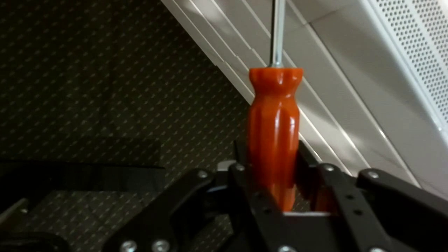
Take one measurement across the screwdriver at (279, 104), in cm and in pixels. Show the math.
True size ≈ 2.4 cm
Endpoints: (252, 103), (297, 106)
Apparent size = √((297 − 252)² + (106 − 103)²) = 45 px
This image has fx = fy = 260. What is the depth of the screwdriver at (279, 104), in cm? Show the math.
Depth = focal length × true size / apparent size = 260 × 2.4 / 45 = 13.9 cm
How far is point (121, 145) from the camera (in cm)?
76.9
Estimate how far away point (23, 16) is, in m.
0.667
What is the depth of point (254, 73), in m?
0.137
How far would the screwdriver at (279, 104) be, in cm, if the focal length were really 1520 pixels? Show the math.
Depth = focal length × true size / apparent size = 1520 × 2.4 / 45 = 81.1 cm
